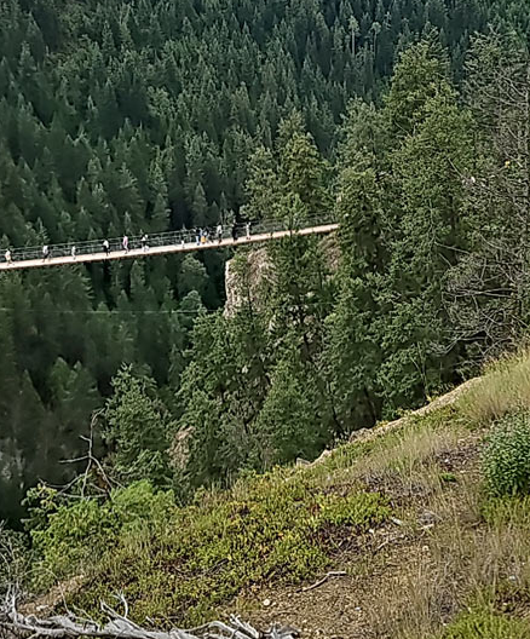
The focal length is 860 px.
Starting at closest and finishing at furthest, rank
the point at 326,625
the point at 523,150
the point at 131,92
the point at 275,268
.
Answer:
the point at 326,625, the point at 523,150, the point at 275,268, the point at 131,92

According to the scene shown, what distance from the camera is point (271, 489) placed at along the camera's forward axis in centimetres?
968

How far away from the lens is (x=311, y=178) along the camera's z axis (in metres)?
31.4

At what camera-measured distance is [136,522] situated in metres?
11.2

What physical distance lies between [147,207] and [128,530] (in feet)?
176

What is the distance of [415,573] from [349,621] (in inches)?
29.1

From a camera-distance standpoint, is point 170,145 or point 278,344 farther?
point 170,145

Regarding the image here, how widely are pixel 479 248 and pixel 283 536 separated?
44.4 feet

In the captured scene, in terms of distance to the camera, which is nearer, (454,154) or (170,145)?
(454,154)

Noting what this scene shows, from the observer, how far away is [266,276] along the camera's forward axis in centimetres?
3335

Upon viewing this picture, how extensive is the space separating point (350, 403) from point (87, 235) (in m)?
35.8

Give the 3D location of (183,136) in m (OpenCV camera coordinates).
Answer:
(-6.53, -14.64, 67.62)

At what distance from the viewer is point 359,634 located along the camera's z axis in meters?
6.55

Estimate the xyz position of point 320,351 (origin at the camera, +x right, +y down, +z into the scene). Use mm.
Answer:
(1720, 980, 27024)

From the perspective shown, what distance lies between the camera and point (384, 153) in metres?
28.4

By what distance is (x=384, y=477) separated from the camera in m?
9.23

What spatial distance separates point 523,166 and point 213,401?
1341 centimetres

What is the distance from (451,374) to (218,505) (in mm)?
12290

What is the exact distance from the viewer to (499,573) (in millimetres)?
6622

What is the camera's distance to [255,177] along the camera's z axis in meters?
50.0

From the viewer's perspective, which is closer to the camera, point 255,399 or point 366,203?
point 366,203

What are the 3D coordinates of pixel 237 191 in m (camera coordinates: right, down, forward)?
(-2.05, -9.63, 64.10)

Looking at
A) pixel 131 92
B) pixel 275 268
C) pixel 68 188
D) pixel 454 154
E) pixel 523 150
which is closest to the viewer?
pixel 523 150
